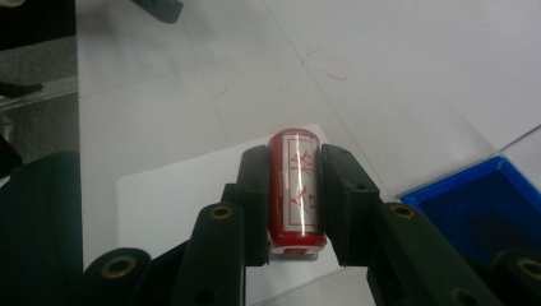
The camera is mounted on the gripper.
What distance is the spot at (456, 14) from the camera at? 11.9 inches
The red stamp at (295, 191) and the spot at (22, 144): distance? 50.3 inches
Which sits in front relative to the camera, the spot at (110, 162) or the red stamp at (295, 191)? The red stamp at (295, 191)
How far into the scene is the spot at (102, 128), counting from the camera? 8.7 inches
What distance separates the spot at (311, 283) from the camera? 6.3 inches
How far does the camera sit from the spot at (241, 204)? 3.0 inches
Estimate depth: the spot at (183, 119). 8.9 inches
